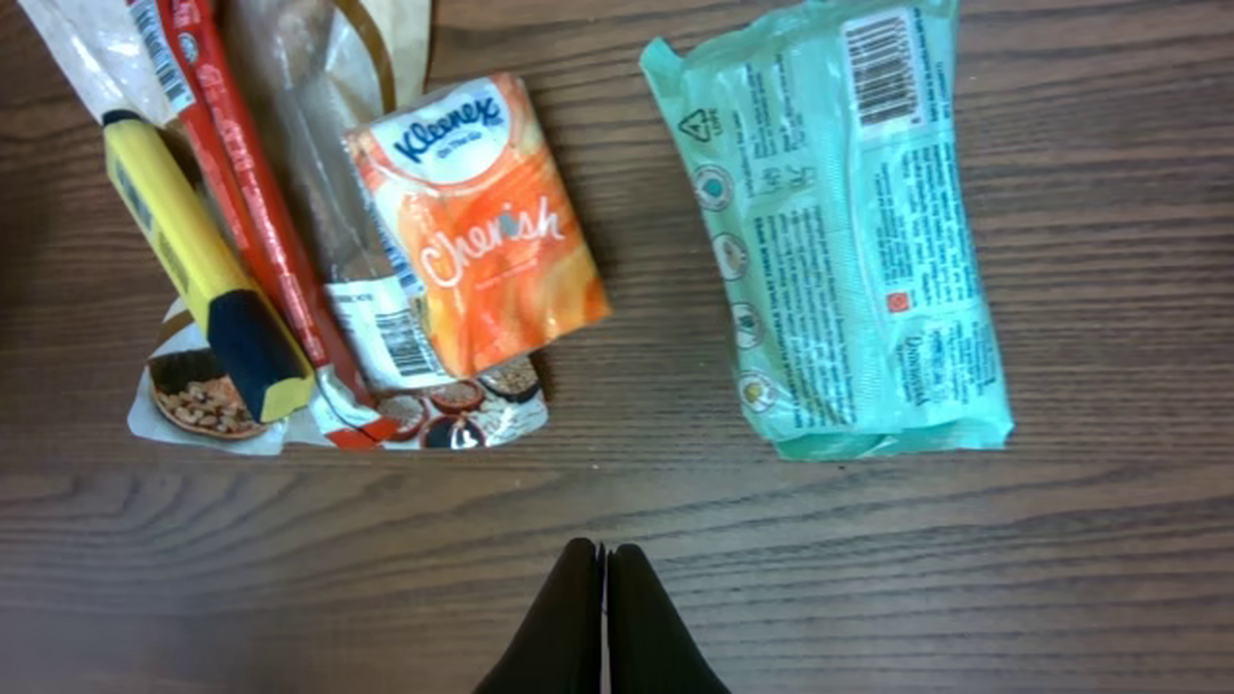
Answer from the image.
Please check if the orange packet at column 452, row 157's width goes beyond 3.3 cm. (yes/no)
yes
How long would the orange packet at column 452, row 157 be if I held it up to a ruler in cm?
7 cm
